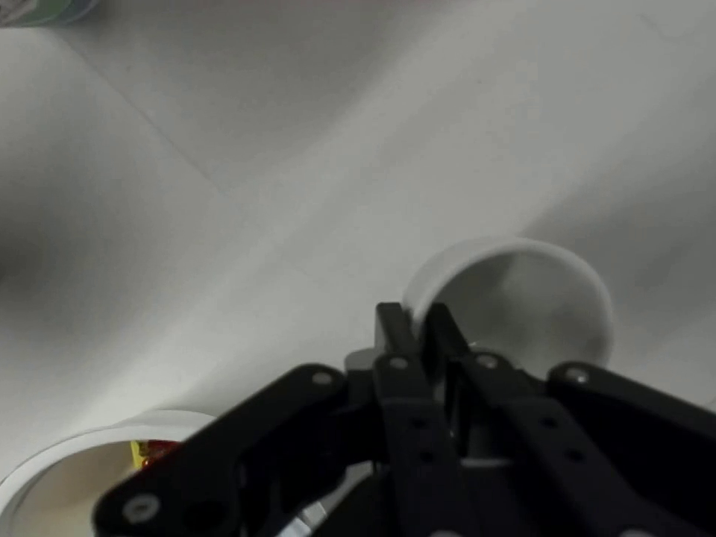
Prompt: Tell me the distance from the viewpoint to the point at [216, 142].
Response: about 22.5 cm

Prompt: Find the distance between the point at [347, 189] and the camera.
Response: about 23.9 cm

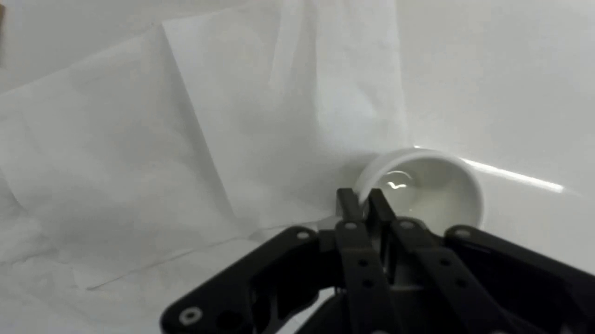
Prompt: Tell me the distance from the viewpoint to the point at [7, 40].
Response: about 17.9 cm

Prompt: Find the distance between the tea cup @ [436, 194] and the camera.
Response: about 20.1 cm

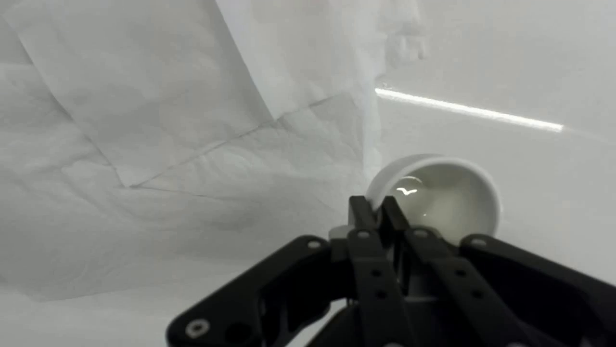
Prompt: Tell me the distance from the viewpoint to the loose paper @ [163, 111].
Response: about 24.1 cm

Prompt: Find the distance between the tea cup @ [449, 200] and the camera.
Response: about 20.2 cm

